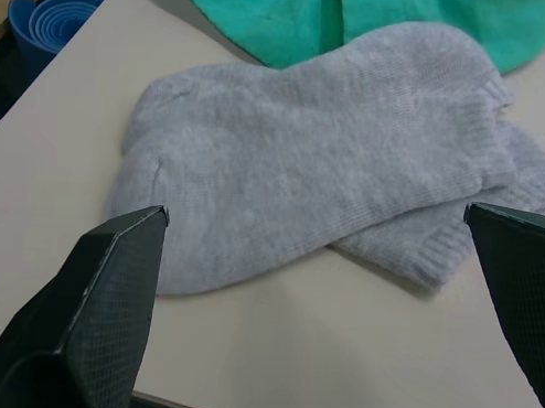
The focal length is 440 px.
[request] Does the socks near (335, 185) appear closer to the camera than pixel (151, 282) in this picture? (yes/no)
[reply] No.
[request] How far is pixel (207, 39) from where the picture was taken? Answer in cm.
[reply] Around 30.4 cm.
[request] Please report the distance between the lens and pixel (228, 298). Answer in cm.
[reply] Around 17.0 cm.
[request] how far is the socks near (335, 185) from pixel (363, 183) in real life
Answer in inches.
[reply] Around 0.4 in.
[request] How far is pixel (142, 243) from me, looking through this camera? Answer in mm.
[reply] Around 85 mm.
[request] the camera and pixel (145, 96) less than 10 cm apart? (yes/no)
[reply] No.
